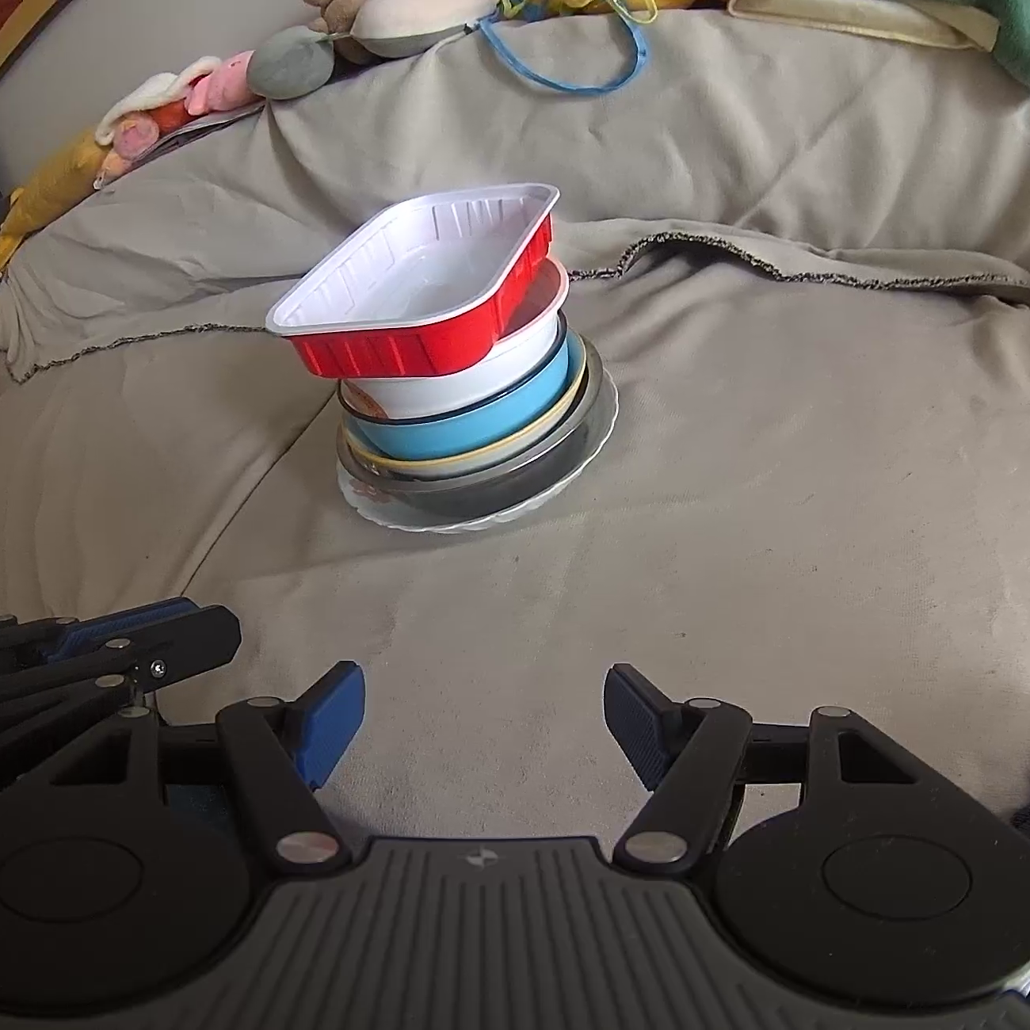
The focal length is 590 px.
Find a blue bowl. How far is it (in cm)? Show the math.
Position in the image: (463, 430)
Endpoints: (375, 447), (567, 374)
Apparent span = sqrt((567 - 375)**2 + (447 - 374)**2) = 205 px
Actual span ~ 11.0 cm
Depth = focal length * actual span / apparent span = 590 * 11.0 / 205 = 31.7 cm
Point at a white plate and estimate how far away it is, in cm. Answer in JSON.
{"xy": [384, 509], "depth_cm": 33.4}
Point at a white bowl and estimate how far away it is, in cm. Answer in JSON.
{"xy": [534, 330], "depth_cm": 27.5}
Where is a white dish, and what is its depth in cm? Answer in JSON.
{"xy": [428, 259], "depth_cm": 33.4}
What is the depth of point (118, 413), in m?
0.631
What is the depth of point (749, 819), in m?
0.197
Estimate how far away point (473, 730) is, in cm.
28.0
